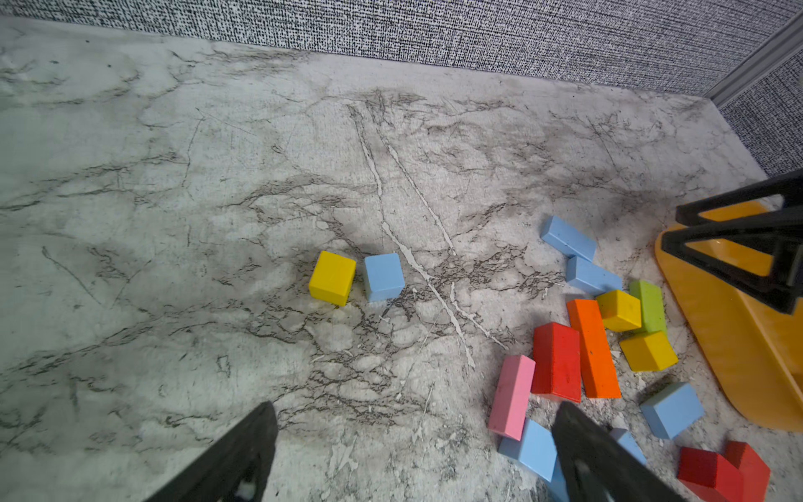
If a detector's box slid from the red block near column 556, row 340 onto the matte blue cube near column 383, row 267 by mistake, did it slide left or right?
left

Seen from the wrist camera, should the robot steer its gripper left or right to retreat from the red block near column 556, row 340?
left

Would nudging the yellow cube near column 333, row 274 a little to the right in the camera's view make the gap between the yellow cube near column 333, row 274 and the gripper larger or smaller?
smaller

